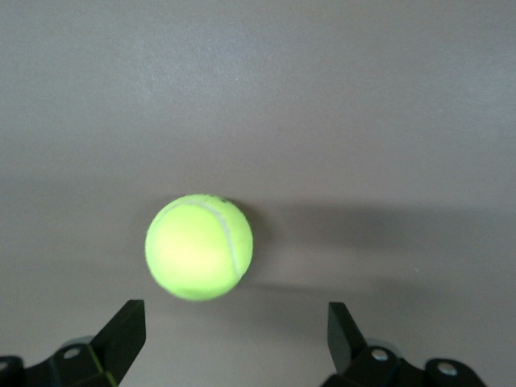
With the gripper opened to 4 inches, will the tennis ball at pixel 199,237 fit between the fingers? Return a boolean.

true

